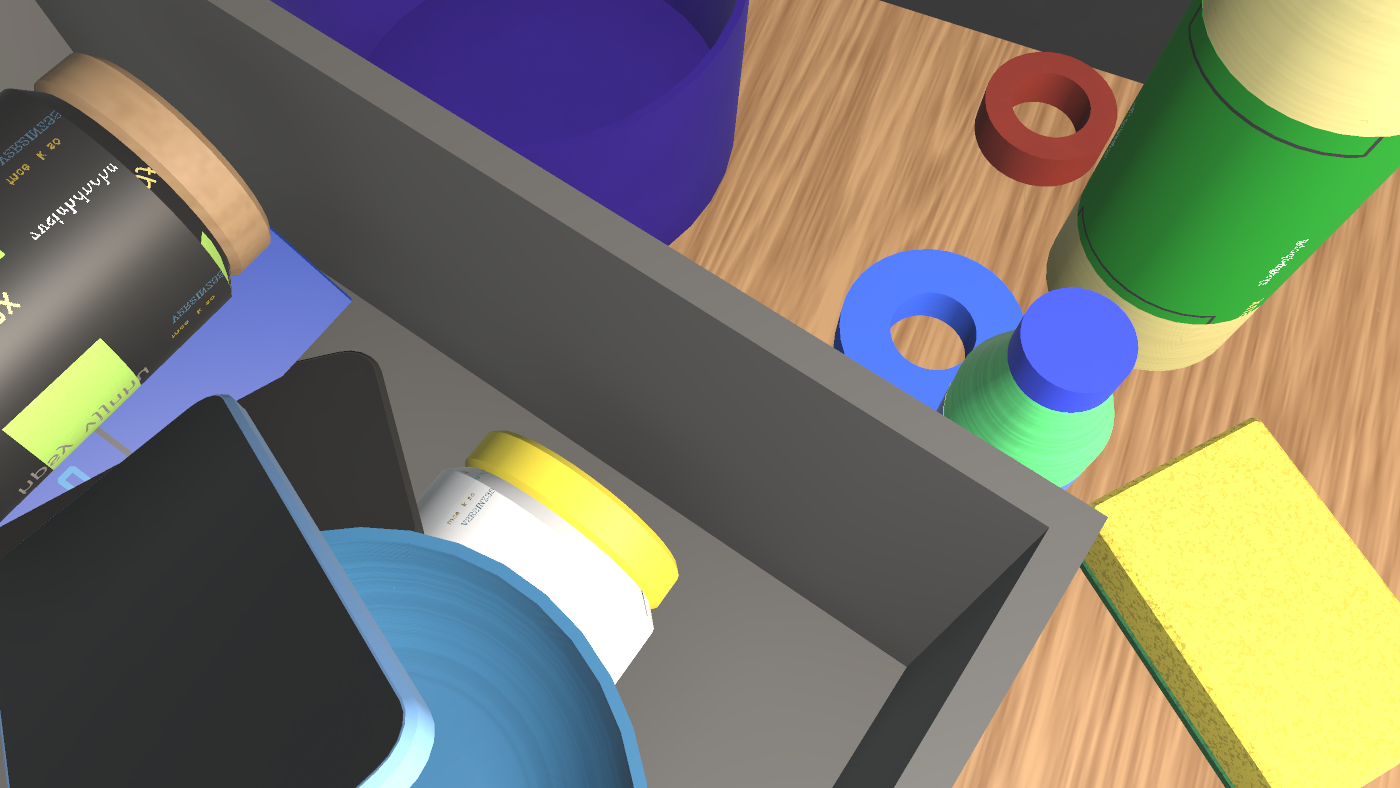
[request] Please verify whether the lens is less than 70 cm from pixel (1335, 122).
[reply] Yes.
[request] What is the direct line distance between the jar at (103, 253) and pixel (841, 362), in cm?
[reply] 17.4
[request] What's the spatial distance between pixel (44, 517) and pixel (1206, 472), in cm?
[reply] 35.9
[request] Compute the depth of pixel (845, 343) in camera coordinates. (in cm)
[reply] 42.2
